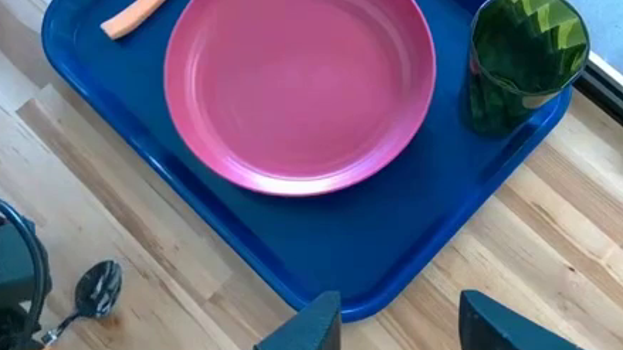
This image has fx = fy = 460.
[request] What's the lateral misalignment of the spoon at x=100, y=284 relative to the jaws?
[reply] Left by 246 mm
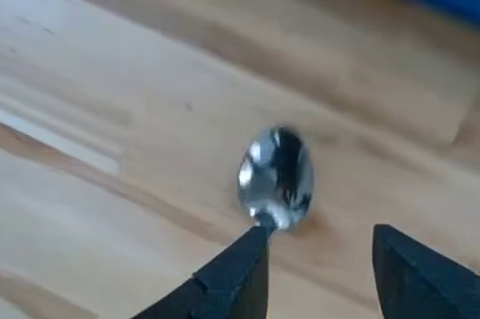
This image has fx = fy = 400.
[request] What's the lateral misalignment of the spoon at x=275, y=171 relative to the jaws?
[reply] Left by 17 mm
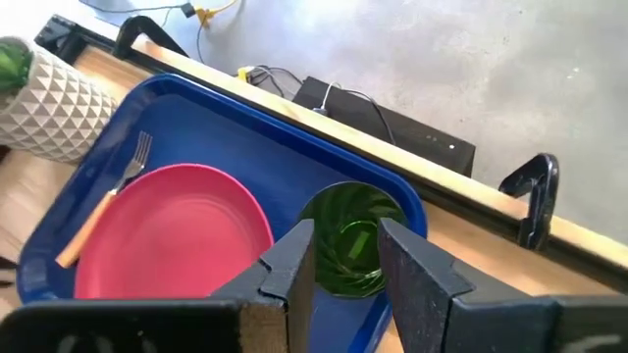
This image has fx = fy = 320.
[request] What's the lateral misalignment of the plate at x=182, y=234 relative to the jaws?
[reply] Left by 181 mm
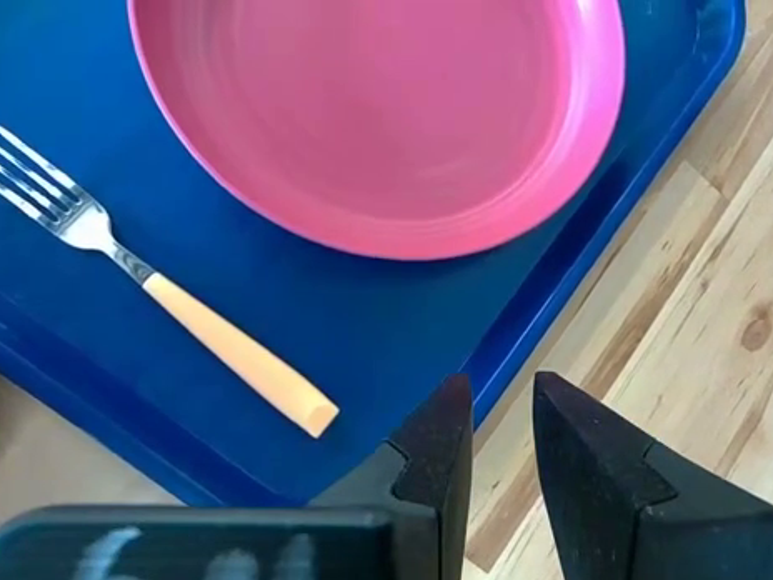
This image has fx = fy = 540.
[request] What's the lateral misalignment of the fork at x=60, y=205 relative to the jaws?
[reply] Left by 201 mm
